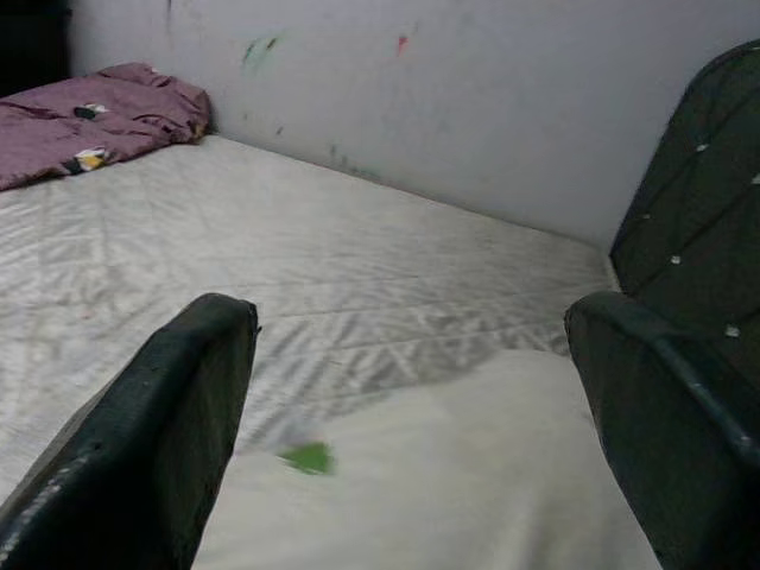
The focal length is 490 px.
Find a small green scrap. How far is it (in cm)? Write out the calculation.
Position in the image: (312, 460)
Edges: (283, 458), (333, 458)
Span in the image = 333 - 283 = 50 px
True span: about 4.0 cm
Distance = focal length * true span / span in the image = 490 * 4.0 / 50 = 39.2 cm
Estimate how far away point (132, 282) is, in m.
0.77
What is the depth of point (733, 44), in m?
1.02
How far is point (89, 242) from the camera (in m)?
0.85
